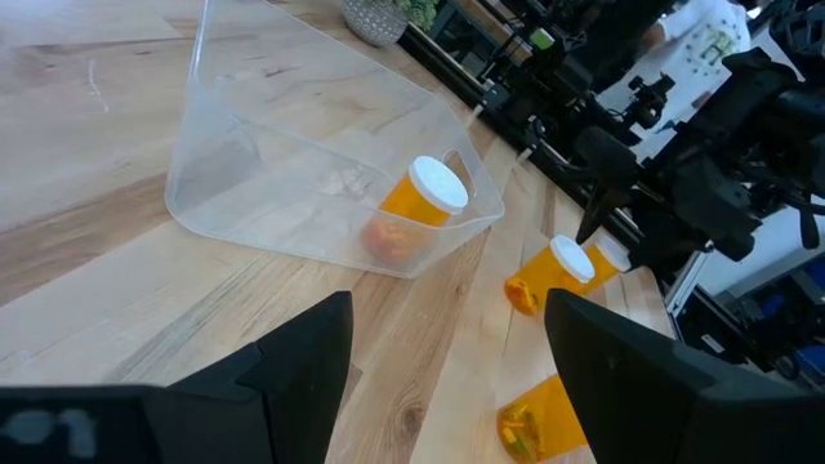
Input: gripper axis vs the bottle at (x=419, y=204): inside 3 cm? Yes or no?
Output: Yes.
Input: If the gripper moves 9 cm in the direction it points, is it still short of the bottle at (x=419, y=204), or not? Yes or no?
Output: Yes.
